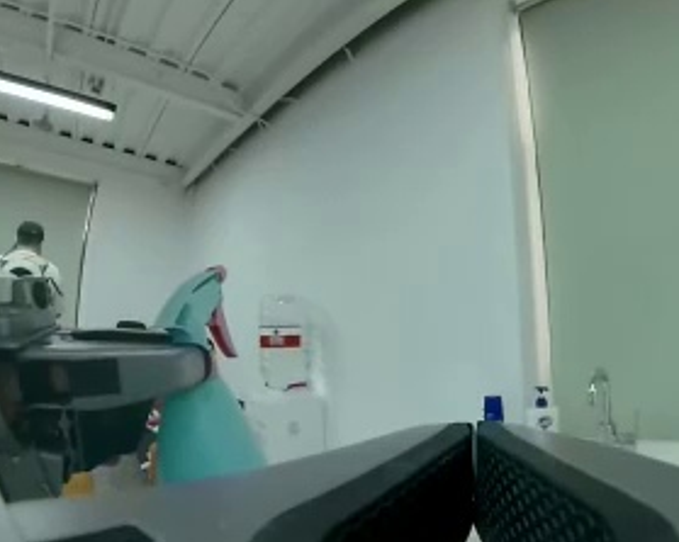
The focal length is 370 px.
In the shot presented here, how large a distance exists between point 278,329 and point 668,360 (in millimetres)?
1613

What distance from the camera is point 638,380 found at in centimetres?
82.3

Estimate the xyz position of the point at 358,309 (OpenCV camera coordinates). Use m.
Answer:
(0.083, 0.175, 1.687)

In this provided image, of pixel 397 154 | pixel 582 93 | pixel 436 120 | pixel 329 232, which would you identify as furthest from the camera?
pixel 329 232

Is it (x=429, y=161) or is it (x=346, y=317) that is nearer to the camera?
(x=429, y=161)

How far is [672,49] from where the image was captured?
0.750m

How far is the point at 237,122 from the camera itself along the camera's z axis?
310.6cm

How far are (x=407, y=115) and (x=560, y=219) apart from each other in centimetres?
85.4

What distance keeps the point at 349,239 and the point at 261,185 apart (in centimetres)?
133.1

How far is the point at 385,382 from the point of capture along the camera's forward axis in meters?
1.496

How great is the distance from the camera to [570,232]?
1052mm

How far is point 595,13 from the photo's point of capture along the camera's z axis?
99.3 cm

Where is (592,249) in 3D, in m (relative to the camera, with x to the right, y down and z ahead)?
(0.798, -0.063, 0.983)

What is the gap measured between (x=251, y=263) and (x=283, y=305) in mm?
1002

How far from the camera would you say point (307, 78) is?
2.537 m

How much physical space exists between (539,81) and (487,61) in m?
0.227

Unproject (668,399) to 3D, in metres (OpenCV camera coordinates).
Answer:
(0.899, 0.407, 0.744)

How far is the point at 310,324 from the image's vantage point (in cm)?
197.6

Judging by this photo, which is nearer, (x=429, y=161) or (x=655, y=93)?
(x=655, y=93)

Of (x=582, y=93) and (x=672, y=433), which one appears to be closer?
(x=672, y=433)

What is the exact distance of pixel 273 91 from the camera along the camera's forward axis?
2587 millimetres

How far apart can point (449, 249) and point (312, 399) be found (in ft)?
3.361

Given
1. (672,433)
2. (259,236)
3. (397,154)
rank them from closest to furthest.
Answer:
(672,433)
(397,154)
(259,236)
